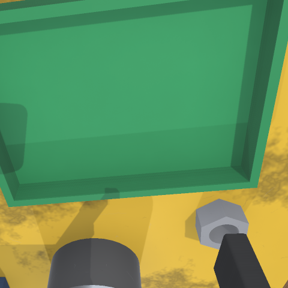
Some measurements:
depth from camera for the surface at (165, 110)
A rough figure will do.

Approximately 23 cm.

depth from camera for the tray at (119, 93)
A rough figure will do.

Approximately 21 cm.

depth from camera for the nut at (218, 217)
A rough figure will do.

Approximately 27 cm.

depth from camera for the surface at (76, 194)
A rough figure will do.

Approximately 24 cm.

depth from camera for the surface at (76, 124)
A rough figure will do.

Approximately 22 cm.

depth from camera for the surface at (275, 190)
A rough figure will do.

Approximately 28 cm.

